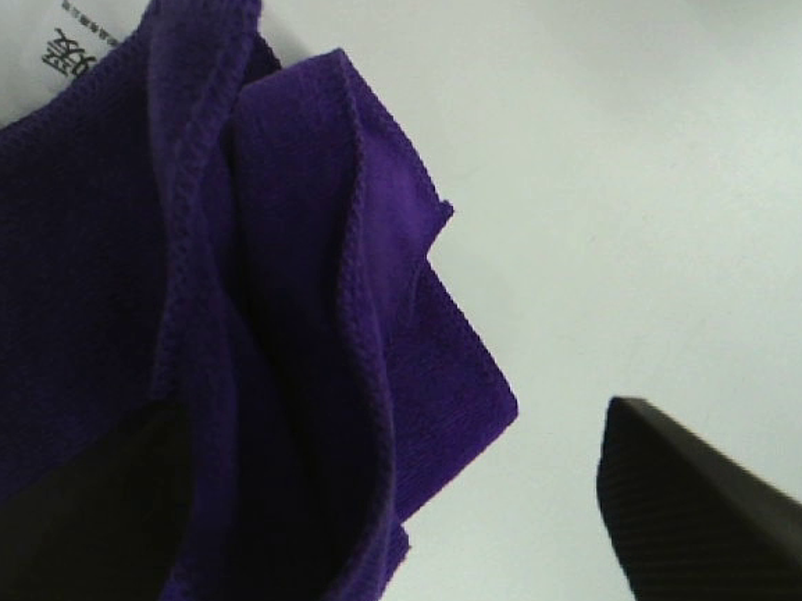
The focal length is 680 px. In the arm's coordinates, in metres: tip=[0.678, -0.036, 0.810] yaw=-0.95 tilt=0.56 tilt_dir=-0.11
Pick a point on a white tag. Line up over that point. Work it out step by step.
White tag: at (63, 53)
Spot straight below the gripper: (277, 390)
Gap right in the image ~ -0.057 m
Gap up in the image ~ 0.087 m
Image right, in the arm's axes = (cos(yaw), sin(yaw)) = (cos(-0.95), sin(-0.95)) = (0.582, -0.813)
Image up, in the arm's axes = (-sin(yaw), cos(yaw)) = (0.813, 0.582)
Move = gap right * image right + gap up * image up = -0.057 * (0.582, -0.813) + 0.087 * (0.813, 0.582) = (0.038, 0.097) m
Target = tip + move = (0.678, -0.036) + (0.038, 0.097) = (0.716, 0.061) m
Length of the move = sqrt(0.038**2 + 0.097**2) = 0.104 m
Lined up to begin with (within 0.02 m)? 0.104 >= 0.02, so no
